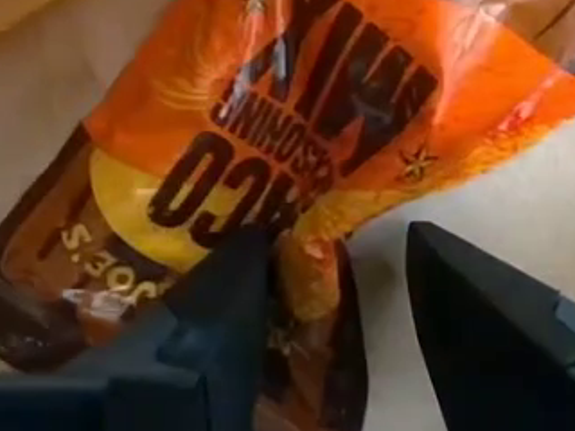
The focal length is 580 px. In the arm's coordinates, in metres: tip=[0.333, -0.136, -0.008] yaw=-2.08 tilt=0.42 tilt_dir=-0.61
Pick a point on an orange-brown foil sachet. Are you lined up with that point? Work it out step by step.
Orange-brown foil sachet: at (315, 115)
Where the gripper would land: (331, 248)
Gap right in the picture ≈ -0.005 m
Gap up in the picture ≈ 0.023 m
Picture right, in the arm's axes = (cos(yaw), sin(yaw)) = (cos(-2.08), sin(-2.08)) = (-0.487, -0.873)
Picture up, in the arm's axes = (-sin(yaw), cos(yaw)) = (0.873, -0.487)
Move = gap right × picture right + gap up × picture up = -0.005 × (-0.487, -0.873) + 0.023 × (0.873, -0.487) = (0.023, -0.007) m
New position = tip + move = (0.333, -0.136) + (0.023, -0.007) = (0.356, -0.143) m
Length of the move = √(0.023² + (-0.007)²) = 0.024 m
Lined up (within 0.02 m)? 0.024 ≥ 0.02, so no
